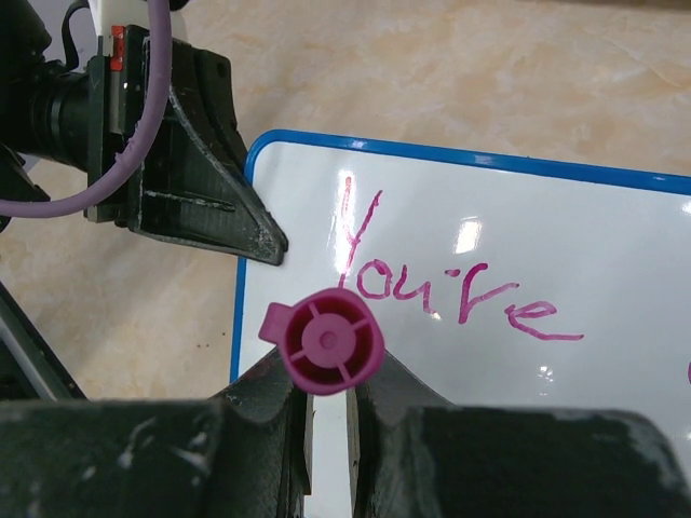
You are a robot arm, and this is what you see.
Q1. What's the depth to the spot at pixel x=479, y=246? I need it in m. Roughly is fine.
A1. The z-distance from the camera to the spot at pixel x=479, y=246 is 0.17 m.

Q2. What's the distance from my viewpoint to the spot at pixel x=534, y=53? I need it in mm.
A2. The spot at pixel x=534, y=53 has a depth from the camera of 351 mm.

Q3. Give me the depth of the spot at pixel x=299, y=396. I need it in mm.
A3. The spot at pixel x=299, y=396 lies at roughly 83 mm from the camera.

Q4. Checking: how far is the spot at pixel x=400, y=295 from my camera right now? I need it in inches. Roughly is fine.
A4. From the lens, the spot at pixel x=400, y=295 is about 7 in away.

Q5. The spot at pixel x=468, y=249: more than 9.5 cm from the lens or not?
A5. Yes

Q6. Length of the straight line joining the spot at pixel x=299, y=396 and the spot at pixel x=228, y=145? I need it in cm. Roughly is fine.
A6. The distance of the spot at pixel x=299, y=396 from the spot at pixel x=228, y=145 is about 18 cm.

